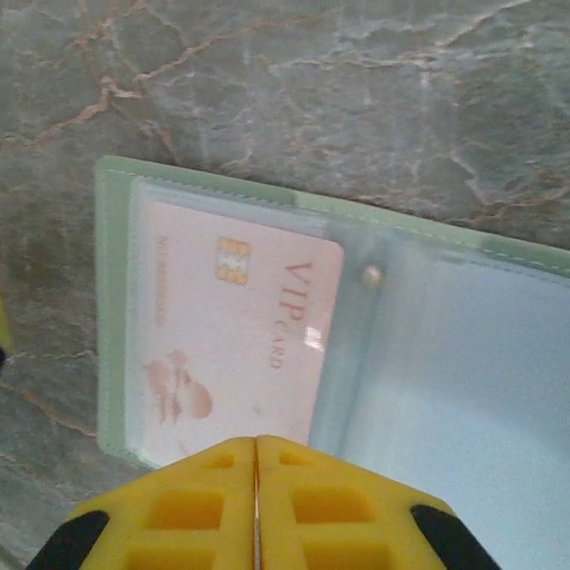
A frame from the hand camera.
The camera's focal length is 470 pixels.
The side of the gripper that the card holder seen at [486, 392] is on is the right.
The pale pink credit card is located 4.7 cm from the end effector's fingertips.
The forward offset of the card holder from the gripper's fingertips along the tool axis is 1.6 cm.
